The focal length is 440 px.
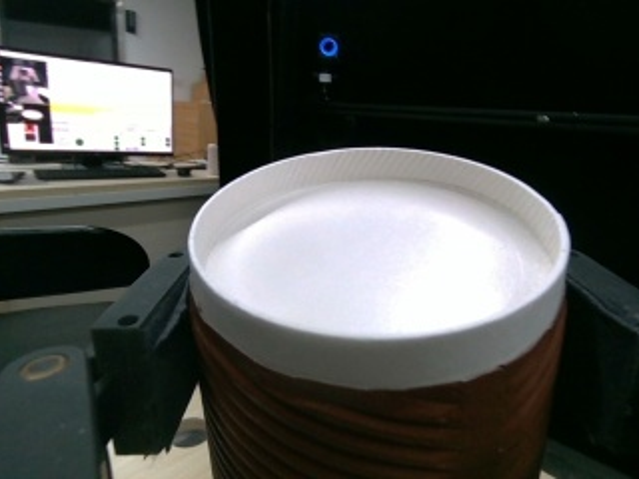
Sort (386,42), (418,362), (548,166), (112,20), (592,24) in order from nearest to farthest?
(418,362), (592,24), (548,166), (386,42), (112,20)

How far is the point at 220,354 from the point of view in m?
0.069

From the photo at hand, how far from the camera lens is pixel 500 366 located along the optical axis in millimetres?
61

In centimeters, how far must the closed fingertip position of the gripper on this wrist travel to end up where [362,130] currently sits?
139.0

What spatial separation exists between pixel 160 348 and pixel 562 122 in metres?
1.151

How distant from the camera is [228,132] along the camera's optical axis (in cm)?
146.2

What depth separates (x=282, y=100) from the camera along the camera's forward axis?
150.7cm

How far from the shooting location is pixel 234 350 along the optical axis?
2.59 inches

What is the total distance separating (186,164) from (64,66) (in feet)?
1.951

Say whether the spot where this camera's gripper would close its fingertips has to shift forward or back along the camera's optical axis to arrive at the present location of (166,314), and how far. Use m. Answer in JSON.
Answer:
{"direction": "back", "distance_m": 0.036}

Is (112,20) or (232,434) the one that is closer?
(232,434)

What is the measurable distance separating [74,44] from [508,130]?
3.129 metres

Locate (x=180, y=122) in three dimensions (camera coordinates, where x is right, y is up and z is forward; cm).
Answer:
(-66.0, 55.6, 206.7)

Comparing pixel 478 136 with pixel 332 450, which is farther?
pixel 478 136

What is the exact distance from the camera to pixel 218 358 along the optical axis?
0.227 feet

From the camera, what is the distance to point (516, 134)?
3.640 feet

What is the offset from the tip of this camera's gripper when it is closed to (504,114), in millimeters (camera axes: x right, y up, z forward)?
(463, 328, 989)

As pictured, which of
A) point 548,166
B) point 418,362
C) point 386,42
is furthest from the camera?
point 386,42

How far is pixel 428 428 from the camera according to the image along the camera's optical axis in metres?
0.060

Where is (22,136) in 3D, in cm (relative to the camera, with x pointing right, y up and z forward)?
(-108.4, 37.6, 158.8)

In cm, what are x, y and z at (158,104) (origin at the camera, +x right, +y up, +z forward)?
(-68.7, 57.6, 185.7)

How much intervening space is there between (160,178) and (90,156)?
0.310 metres

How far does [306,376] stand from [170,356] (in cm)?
2.9

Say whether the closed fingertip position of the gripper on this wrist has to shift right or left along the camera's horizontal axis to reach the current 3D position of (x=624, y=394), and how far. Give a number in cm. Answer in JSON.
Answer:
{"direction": "right", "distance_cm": 3.9}

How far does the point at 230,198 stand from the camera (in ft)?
0.302

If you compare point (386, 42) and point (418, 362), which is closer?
point (418, 362)

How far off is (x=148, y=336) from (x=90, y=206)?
1615 mm
